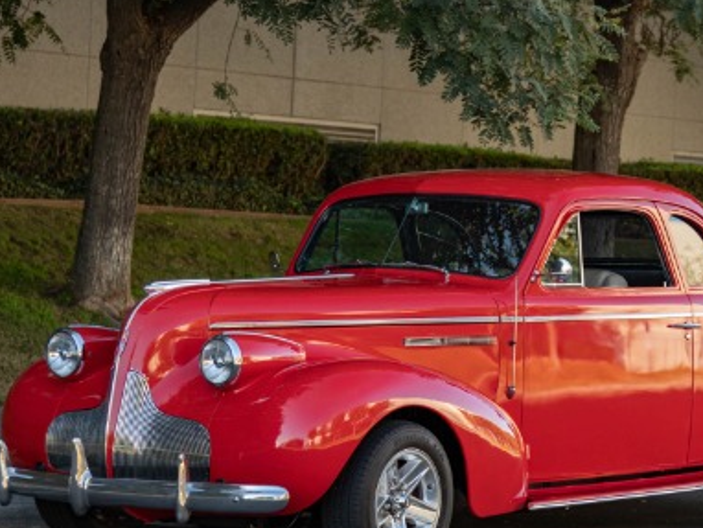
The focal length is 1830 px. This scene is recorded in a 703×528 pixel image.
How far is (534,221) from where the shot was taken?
9.13 m

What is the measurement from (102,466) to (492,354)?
1.92 metres

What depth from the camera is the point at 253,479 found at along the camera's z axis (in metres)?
7.63

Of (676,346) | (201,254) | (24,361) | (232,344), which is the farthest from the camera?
(201,254)

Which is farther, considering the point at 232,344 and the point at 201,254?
the point at 201,254

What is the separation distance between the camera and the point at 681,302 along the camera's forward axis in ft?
31.5

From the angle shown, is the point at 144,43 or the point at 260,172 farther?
the point at 260,172

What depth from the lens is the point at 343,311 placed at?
820cm

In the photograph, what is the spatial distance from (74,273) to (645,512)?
6.88m

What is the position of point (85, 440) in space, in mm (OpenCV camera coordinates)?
(-1159, 771, 8033)

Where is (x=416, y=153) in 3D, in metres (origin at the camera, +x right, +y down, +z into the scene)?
(0.79, -1.33, 22.19)

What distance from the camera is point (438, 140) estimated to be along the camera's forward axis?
24.7 metres

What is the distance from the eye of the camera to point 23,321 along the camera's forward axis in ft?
50.1

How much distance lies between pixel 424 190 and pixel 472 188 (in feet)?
0.81

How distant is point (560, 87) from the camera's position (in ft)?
39.3

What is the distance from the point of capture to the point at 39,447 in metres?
8.29

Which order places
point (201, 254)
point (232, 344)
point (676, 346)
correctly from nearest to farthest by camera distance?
point (232, 344) → point (676, 346) → point (201, 254)

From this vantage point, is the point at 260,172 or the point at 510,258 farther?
the point at 260,172

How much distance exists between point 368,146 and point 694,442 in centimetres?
1275

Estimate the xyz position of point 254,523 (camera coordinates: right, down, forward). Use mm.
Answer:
(-420, 1127, 7959)

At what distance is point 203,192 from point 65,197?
1665 millimetres

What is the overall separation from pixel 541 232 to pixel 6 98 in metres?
12.8

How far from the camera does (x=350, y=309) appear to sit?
27.0ft
